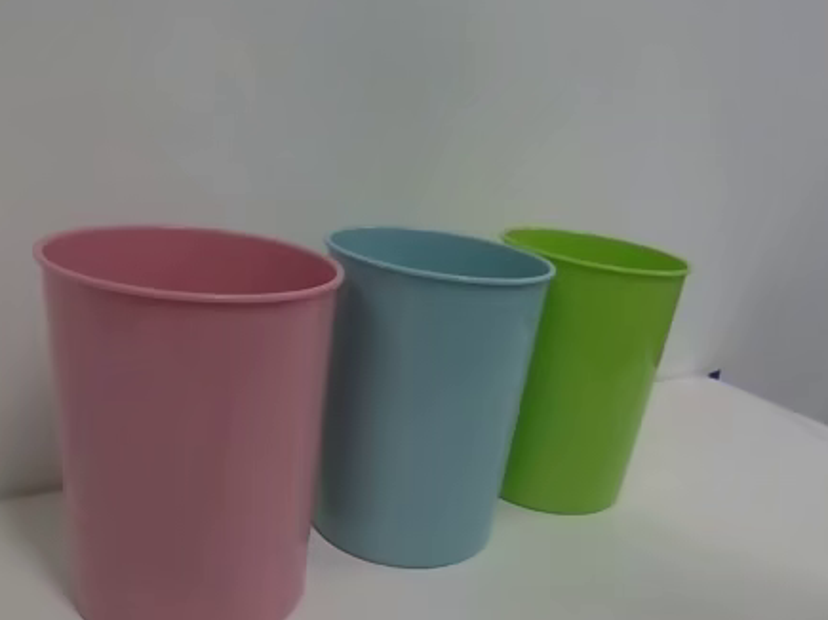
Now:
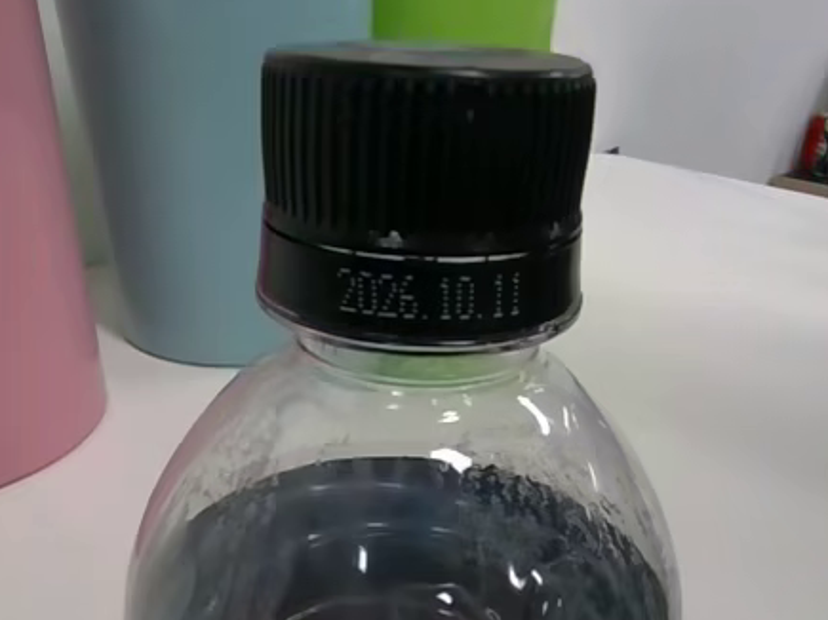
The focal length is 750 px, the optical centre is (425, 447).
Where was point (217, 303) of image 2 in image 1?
[396, 525]
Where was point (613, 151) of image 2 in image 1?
[714, 374]
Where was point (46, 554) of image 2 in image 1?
out of view
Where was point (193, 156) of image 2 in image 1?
[402, 433]
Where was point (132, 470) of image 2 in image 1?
out of view
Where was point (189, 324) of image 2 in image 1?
[372, 534]
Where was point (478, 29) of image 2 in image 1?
[611, 342]
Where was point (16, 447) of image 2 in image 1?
out of view
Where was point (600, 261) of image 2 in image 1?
[687, 500]
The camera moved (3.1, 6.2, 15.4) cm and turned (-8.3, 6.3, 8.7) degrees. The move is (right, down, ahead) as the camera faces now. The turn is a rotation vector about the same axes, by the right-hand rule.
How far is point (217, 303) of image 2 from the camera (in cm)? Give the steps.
In image 1: (396, 525)
Lens distortion: small
With the camera's turn undone = (396, 525) rotated by (8.3, -6.3, -8.7) degrees = (317, 426)
Disparity in y = 426 - 303 = 123 px
Pixels from centre = 426 - 447 = -21 px
Depth = (focal length * move down - pixels from centre * move ahead) / disparity = (750 * 6.2 - (-21) * 15.4) / 123 = (4650 - (-323.4)) / 123 = 4973.4 / 123 = 40.4 cm
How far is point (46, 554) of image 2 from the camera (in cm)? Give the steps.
In image 1: out of view, so can't triangulate
Depth by eye ~ 28.5 cm
